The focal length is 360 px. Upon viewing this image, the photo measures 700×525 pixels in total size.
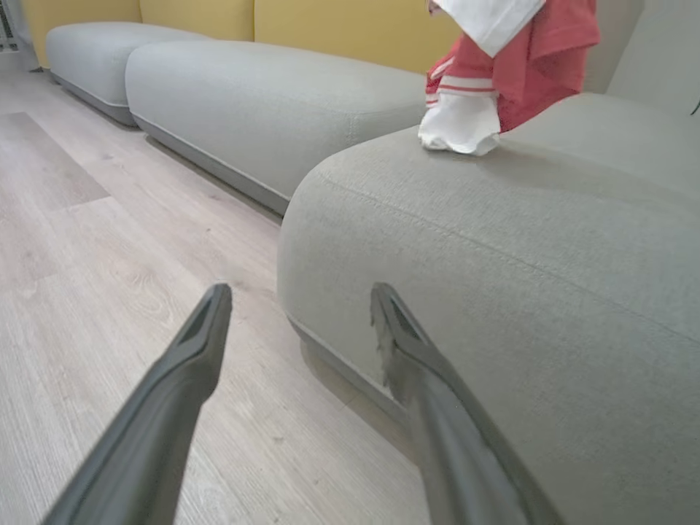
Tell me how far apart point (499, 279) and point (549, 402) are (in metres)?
0.114

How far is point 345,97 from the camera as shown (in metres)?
0.757

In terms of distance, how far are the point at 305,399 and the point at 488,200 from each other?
0.400 metres

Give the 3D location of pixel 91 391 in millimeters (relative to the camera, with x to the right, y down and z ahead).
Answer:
(-405, 204, 514)

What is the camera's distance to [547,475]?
0.352 m

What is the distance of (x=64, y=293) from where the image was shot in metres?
0.665

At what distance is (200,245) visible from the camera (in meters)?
0.860

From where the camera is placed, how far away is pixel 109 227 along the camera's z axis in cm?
87.3

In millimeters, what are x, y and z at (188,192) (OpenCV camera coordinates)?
(-511, -221, 1068)

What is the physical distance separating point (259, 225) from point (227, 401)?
53.5 centimetres

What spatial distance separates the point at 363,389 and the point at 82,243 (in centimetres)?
76.7

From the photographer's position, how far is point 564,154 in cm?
49.3

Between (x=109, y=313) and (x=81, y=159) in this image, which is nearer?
(x=109, y=313)

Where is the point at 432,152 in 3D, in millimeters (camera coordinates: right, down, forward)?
(102, -140, 458)

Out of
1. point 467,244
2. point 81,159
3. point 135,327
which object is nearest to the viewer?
point 467,244

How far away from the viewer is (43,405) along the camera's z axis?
48.2 centimetres

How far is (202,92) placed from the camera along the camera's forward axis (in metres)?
0.970

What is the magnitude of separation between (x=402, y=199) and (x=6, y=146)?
5.463 feet

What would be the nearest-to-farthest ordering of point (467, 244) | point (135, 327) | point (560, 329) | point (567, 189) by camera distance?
point (560, 329) < point (467, 244) < point (567, 189) < point (135, 327)

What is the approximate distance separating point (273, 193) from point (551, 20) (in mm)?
689

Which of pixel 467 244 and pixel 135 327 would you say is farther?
pixel 135 327

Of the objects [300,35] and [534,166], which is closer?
[534,166]

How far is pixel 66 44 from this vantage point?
157.8 centimetres
